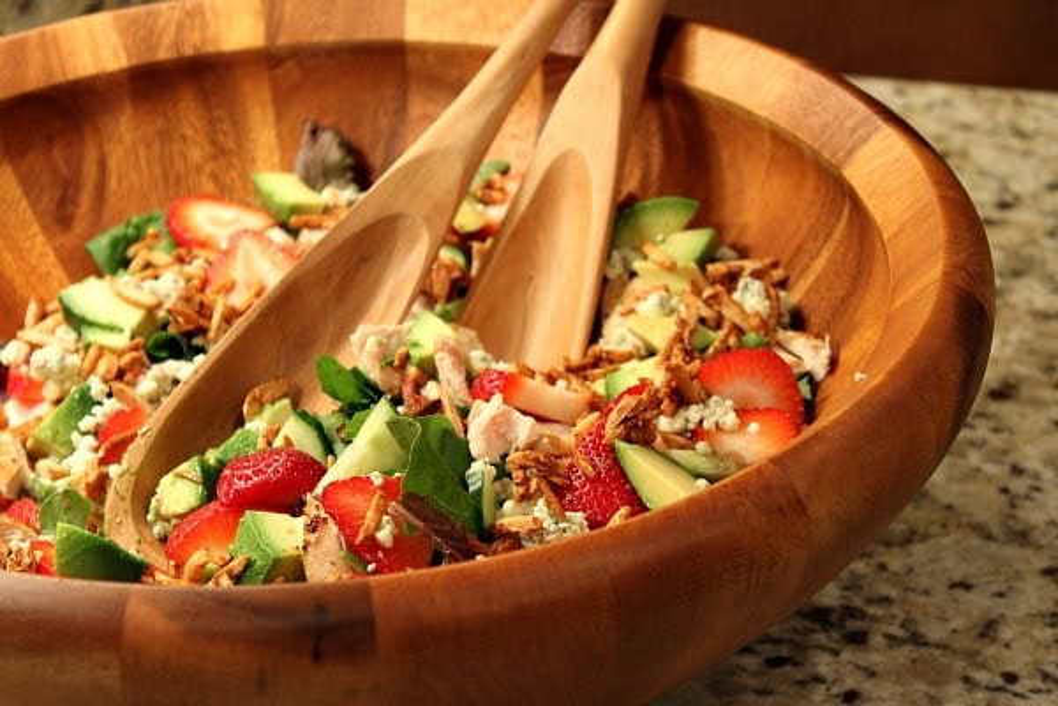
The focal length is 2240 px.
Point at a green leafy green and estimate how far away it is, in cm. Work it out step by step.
Position in the image: (436, 465)
Edges: (411, 417), (475, 533)
Size in pixels = sqrt((475 - 411)**2 + (533 - 417)**2) = 132 px
Actual size ~ 3.5 cm
Distance = focal length * actual size / size in pixels = 2240 * 3.5 / 132 = 59.4 cm
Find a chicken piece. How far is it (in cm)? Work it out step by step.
Position in the image: (505, 429)
Edges: (468, 428), (570, 431)
Size in pixels = sqrt((570 - 468)**2 + (431 - 428)**2) = 102 px
Actual size ~ 2.8 cm
Distance = focal length * actual size / size in pixels = 2240 * 2.8 / 102 = 61.5 cm
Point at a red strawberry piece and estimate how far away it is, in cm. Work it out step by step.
Position in the image: (603, 477)
Edges: (593, 528), (610, 401)
Size in pixels = sqrt((610 - 593)**2 + (528 - 401)**2) = 128 px
Actual size ~ 3.5 cm
Distance = focal length * actual size / size in pixels = 2240 * 3.5 / 128 = 61.2 cm
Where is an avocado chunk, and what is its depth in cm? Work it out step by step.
Position in the image: (104, 315)
Edges: (59, 295), (152, 332)
Size in pixels = sqrt((152 - 59)**2 + (332 - 295)**2) = 100 px
Actual size ~ 3.2 cm
Distance = focal length * actual size / size in pixels = 2240 * 3.2 / 100 = 71.7 cm
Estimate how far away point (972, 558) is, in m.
0.662
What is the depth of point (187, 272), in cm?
73.7
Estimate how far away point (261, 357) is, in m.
0.685
